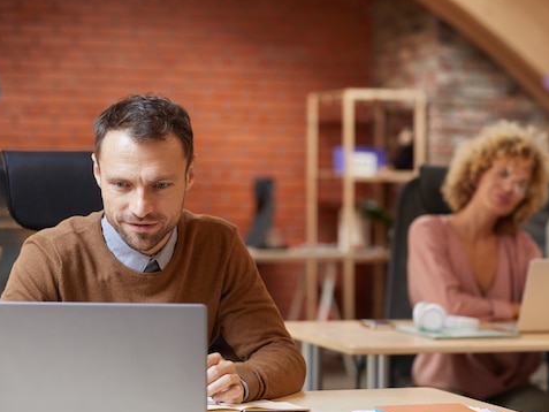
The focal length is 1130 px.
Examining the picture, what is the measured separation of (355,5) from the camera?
773 centimetres

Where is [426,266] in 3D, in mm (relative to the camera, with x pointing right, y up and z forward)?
(446, -177, 3339)

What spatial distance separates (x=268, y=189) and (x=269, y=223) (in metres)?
0.23

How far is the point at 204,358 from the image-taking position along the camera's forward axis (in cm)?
151

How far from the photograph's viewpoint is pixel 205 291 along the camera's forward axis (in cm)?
203

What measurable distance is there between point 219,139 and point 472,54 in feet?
5.65

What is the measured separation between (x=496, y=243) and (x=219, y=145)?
4.16 metres

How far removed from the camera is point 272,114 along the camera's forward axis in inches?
297

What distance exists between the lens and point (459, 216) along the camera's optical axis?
3.47m

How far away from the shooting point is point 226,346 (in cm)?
211

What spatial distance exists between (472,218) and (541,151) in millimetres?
301

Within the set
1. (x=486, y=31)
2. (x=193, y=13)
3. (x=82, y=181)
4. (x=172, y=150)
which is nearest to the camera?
(x=172, y=150)

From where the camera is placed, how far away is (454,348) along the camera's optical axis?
282 cm

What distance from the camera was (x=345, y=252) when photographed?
6.98 meters

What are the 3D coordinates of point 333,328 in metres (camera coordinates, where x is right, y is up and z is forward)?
(0.16, -0.34, 3.13)

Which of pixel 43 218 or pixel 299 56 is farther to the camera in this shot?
pixel 299 56

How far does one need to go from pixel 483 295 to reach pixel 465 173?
37 cm

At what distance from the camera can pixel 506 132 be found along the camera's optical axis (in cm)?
348

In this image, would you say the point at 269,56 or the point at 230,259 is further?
the point at 269,56

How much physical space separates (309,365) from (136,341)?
68.2 inches

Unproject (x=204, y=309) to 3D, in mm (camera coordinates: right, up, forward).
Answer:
(-92, -135, 1486)

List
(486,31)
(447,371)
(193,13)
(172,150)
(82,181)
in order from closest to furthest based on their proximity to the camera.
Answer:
(172,150), (82,181), (447,371), (486,31), (193,13)

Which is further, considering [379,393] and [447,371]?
[447,371]
